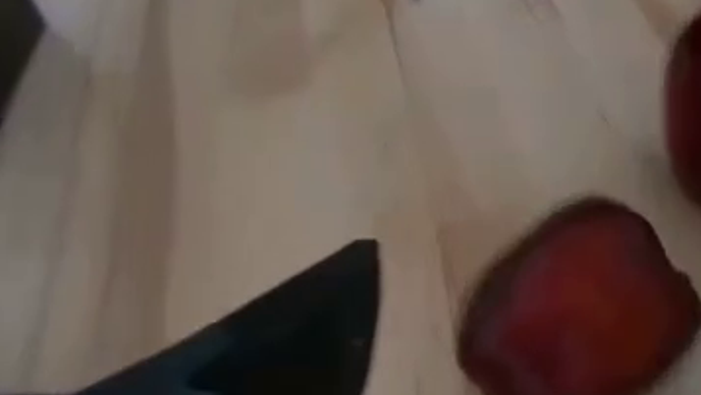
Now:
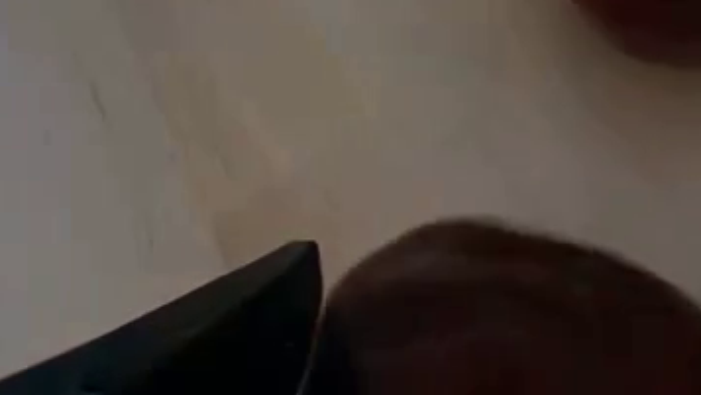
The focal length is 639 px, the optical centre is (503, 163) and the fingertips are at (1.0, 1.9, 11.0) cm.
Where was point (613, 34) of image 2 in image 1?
[688, 189]
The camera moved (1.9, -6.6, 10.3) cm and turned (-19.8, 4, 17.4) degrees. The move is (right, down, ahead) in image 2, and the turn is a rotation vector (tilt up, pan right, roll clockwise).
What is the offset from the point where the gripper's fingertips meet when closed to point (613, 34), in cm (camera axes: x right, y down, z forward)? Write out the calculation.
Match in image 1: (688, 189)
Lens distortion: small
With the camera's turn undone = (688, 189) rotated by (19.8, -4, -17.4) degrees = (615, -87)
Shift in y = -87 - 34 = -121 px
Pixels from centre = -87 - 163 = -250 px
Depth = (focal length * move down - pixels from centre * move ahead) / shift = (639 * (-6.6) - (-250) * 10.3) / (-121) = (-4217.4 - (-2575)) / (-121) = -1642.4 / (-121) = 13.6 cm
Right of the camera = (x - centre x) * depth / focal length = (613 - 503) * 13.6 / 639 = 2.3 cm
Down from the camera = (y - centre y) * depth / focal length = (34 - 163) * 13.6 / 639 = -2.7 cm
Offset = (right, down, depth) - fingertips = (2.3, -2.7, 13.6) - (1.0, 1.9, 11.0) = (1.3, -4.6, 2.6) cm
Would closing now pinch that exact spot? no
